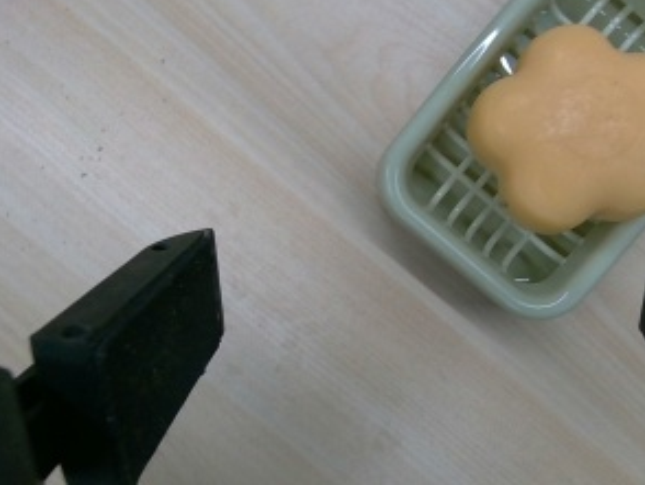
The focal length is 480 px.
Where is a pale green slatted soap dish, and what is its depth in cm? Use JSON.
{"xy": [424, 194], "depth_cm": 17.8}
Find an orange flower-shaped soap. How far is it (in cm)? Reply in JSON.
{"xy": [575, 123], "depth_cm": 14.1}
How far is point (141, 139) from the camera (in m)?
0.192
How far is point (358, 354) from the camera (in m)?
0.198
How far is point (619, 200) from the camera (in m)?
0.142
